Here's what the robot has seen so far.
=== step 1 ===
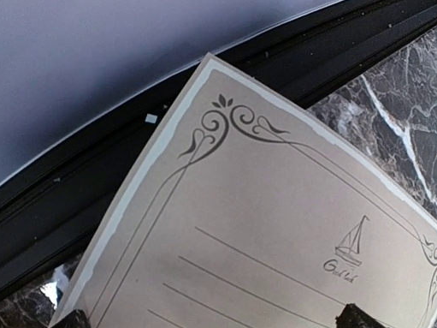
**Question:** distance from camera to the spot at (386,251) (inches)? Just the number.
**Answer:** 4.7

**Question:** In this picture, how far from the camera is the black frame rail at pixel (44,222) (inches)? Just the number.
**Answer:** 3.7

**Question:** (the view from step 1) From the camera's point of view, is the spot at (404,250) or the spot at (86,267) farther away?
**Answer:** spot at (404,250)

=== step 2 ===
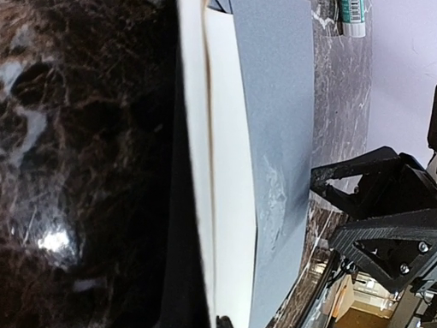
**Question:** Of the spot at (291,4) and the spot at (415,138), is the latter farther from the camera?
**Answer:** yes

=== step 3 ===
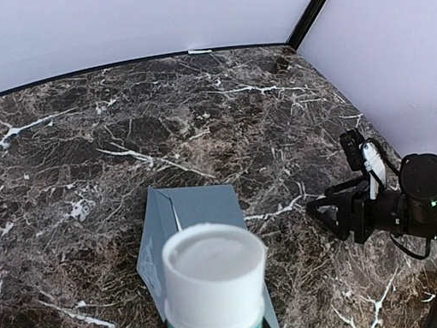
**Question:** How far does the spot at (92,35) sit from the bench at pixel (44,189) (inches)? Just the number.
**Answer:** 11.3

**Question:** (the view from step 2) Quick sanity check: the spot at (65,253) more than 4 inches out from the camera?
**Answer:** no

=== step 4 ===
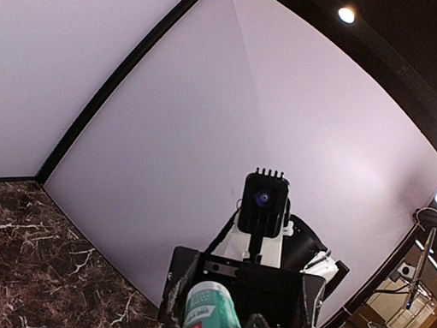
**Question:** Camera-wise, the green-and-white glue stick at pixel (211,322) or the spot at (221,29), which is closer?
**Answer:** green-and-white glue stick at pixel (211,322)

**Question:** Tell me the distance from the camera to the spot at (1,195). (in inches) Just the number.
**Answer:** 24.2

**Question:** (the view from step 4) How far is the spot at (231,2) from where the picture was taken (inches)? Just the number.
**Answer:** 33.3

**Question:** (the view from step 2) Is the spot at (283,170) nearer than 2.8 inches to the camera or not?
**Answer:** no

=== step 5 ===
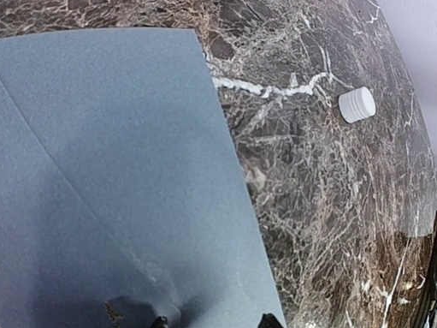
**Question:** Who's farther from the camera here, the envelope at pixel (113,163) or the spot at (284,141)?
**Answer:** spot at (284,141)

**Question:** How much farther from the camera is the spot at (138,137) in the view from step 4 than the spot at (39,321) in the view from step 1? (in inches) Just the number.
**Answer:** 30.6

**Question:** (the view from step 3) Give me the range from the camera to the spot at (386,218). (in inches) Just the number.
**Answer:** 13.2

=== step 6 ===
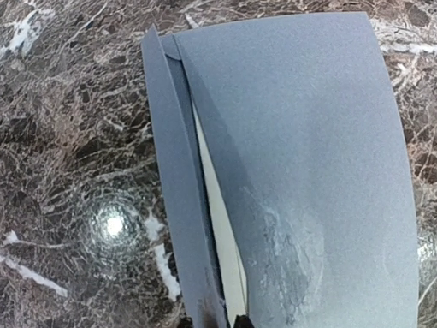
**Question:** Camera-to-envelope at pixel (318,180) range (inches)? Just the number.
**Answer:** 4.6

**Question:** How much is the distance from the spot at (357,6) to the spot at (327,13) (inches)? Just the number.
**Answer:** 0.8

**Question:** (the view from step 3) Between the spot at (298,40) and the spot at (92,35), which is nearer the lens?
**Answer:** spot at (92,35)

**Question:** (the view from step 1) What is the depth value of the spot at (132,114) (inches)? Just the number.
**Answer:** 4.1

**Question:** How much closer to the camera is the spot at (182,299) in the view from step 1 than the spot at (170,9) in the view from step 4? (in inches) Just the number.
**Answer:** 29.6

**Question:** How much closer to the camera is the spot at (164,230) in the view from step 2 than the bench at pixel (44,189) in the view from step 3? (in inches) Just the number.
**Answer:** 9.0

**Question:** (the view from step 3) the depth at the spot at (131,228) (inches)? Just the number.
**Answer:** 13.0

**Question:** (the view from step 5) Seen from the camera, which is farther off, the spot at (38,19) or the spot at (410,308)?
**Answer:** spot at (410,308)

